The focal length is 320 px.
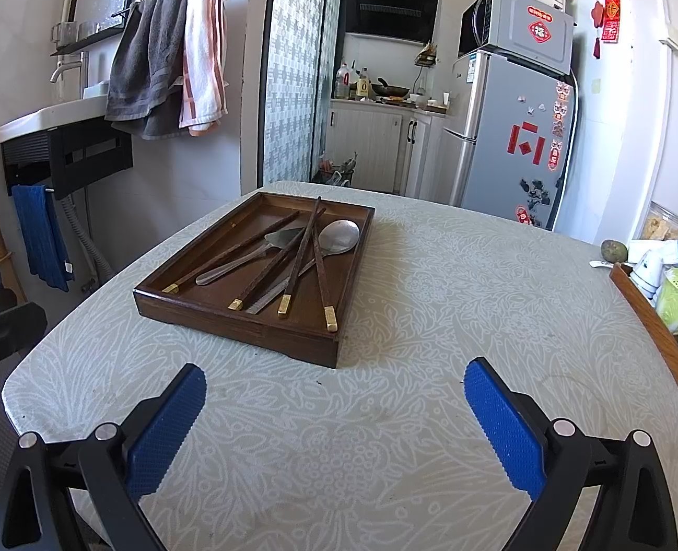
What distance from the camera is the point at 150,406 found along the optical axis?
0.077 m

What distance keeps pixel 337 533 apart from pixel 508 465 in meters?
0.110

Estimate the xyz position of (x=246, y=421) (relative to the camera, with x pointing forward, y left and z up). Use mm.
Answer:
(183, 59, -93)

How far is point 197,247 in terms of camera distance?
321mm

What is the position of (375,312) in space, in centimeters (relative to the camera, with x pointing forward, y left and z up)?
(29.6, -3.4, -3.4)

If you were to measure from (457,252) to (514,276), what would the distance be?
8.7cm

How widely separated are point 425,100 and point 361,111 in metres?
0.481

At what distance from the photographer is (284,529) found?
0.126 m

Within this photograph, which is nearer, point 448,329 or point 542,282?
point 448,329

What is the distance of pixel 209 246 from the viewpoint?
13.49 inches

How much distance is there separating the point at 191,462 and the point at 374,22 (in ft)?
9.525

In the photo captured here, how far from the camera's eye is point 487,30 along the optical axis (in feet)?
2.396

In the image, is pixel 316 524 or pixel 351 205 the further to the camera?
pixel 351 205

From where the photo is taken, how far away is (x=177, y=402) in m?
0.087

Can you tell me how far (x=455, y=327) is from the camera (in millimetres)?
284

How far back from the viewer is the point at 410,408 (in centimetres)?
20.5

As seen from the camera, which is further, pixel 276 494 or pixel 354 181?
pixel 354 181

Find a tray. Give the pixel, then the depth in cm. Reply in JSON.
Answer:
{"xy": [231, 320], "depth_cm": 22.8}
